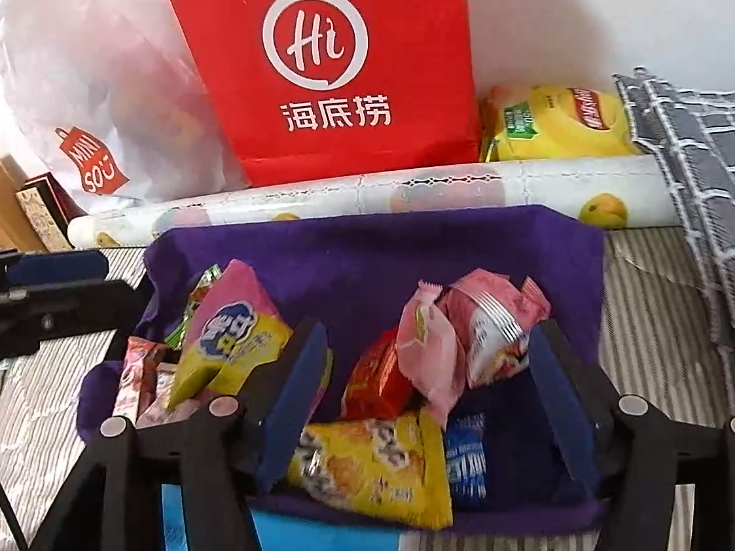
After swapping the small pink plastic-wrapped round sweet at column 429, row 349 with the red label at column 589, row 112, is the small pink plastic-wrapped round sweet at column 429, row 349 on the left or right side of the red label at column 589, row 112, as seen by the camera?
right
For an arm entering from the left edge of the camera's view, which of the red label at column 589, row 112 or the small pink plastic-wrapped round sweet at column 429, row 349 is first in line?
the small pink plastic-wrapped round sweet
